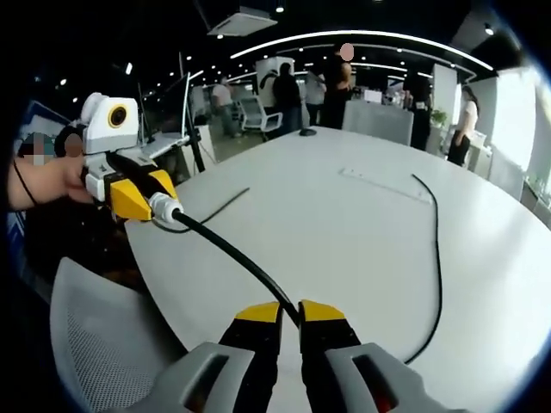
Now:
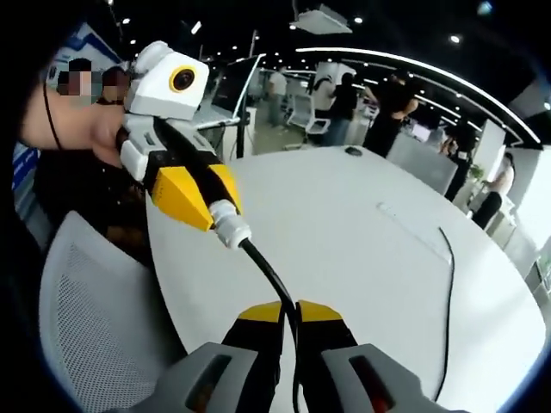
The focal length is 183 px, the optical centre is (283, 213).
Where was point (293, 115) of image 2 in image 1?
[245, 120]
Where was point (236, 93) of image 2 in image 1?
[180, 114]
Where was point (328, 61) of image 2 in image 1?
[264, 58]
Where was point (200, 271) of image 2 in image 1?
[186, 279]
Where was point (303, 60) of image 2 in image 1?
[240, 65]
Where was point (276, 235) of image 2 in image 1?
[247, 226]
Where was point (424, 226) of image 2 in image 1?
[393, 176]
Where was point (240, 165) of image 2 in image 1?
[202, 177]
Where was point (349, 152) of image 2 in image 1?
[303, 135]
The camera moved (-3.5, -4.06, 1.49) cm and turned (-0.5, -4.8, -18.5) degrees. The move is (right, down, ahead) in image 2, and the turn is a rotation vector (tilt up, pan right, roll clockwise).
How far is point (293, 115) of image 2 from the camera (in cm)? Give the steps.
Same point in image 1: (245, 120)
Lens distortion: too large to triangulate
Depth by eye ≈ 250.4 cm
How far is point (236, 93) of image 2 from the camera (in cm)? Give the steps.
Same point in image 1: (180, 114)
Lens distortion: too large to triangulate
Depth by eye ≈ 50.6 cm
